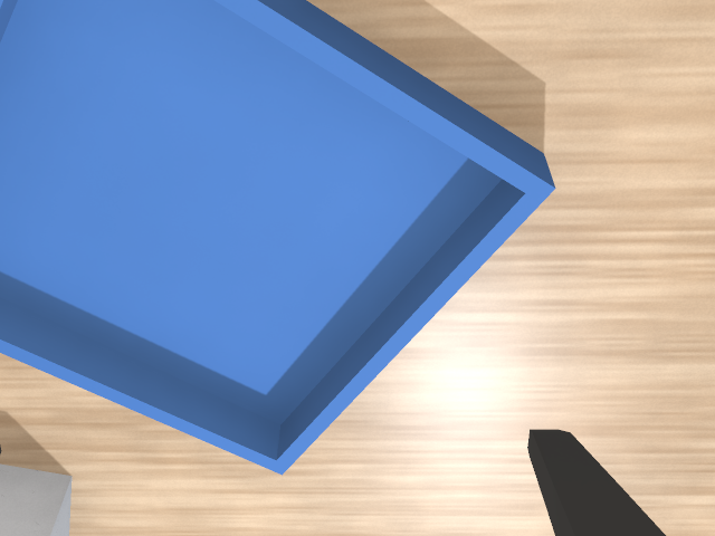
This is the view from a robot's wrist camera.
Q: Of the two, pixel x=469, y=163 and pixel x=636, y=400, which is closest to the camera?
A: pixel x=469, y=163
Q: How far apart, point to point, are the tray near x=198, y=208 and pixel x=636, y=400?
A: 199 mm
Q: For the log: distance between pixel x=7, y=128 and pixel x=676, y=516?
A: 339 mm
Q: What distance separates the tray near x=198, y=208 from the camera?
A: 293 mm
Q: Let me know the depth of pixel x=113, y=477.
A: 388 mm
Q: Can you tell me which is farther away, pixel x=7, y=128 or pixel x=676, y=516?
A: pixel x=676, y=516
